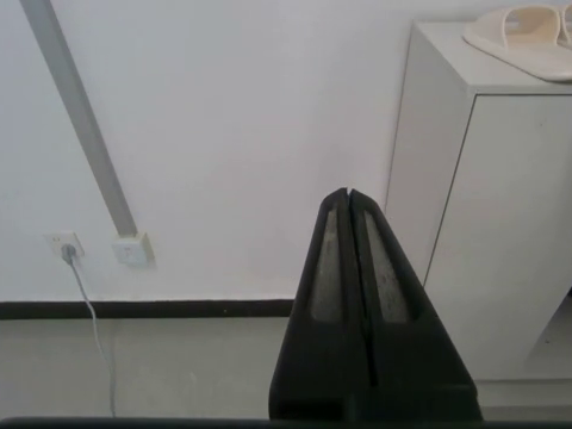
(1) Which is closer to the camera if you compare the cabinet @ (509, 238) and point (328, 30)?
Solution: The cabinet @ (509, 238)
(2) Which is closer to the camera if you compare point (7, 244) and point (169, 53)?
Solution: Point (169, 53)
